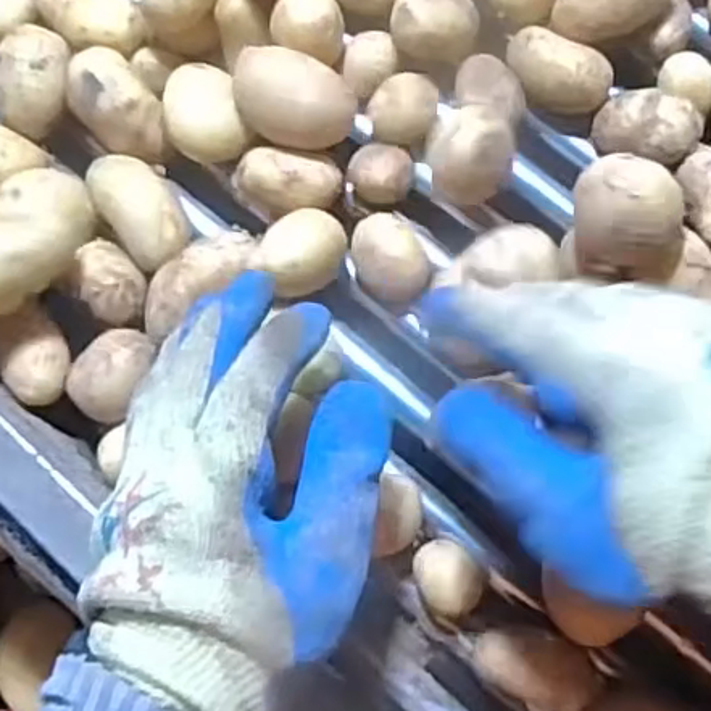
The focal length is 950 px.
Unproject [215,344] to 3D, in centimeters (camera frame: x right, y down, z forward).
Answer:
(-5.4, -0.5, 37.4)

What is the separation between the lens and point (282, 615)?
13.25 inches

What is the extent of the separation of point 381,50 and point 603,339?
23.0 cm

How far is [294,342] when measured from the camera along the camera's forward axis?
36.9 centimetres

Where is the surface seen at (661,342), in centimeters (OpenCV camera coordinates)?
(9.5, -0.4, 29.1)

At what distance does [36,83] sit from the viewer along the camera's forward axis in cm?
46.2

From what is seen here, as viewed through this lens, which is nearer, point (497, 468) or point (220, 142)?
point (497, 468)

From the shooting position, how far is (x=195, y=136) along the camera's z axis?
1.509 ft

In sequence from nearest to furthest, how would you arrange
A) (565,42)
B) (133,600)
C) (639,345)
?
(639,345)
(133,600)
(565,42)

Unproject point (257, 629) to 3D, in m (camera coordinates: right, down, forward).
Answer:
(-0.032, 0.091, 0.336)

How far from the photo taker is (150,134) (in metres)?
0.462

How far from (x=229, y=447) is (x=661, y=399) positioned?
15.2cm

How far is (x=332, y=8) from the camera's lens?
1.441 feet

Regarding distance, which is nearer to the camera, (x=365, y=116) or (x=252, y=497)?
(x=252, y=497)

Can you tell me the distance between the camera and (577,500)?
29.4 centimetres

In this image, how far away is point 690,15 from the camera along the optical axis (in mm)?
454

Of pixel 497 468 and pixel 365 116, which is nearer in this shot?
pixel 497 468

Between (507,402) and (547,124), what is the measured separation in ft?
0.655

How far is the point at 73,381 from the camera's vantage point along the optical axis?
435 millimetres

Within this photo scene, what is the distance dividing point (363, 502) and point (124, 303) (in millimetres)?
166

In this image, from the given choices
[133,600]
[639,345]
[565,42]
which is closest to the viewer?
[639,345]

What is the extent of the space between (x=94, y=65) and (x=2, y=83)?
4.9 centimetres

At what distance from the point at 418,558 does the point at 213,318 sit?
0.468 feet
